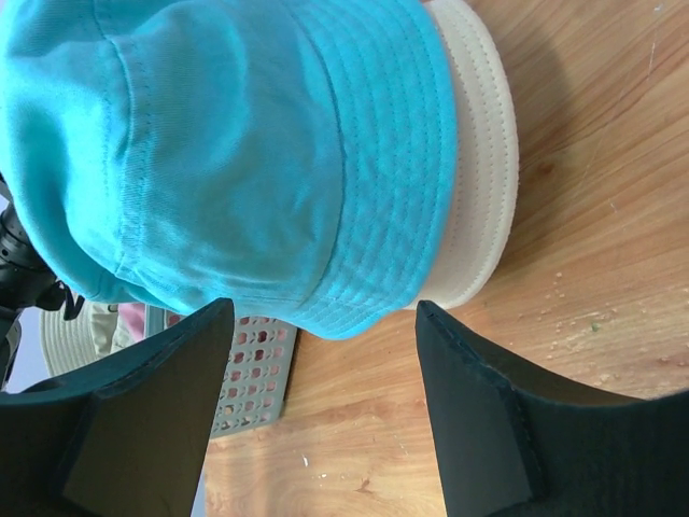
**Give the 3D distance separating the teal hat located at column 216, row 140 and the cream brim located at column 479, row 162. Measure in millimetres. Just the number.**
111

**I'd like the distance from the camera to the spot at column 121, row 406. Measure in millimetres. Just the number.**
74

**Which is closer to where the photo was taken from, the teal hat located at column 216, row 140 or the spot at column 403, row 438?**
teal hat located at column 216, row 140

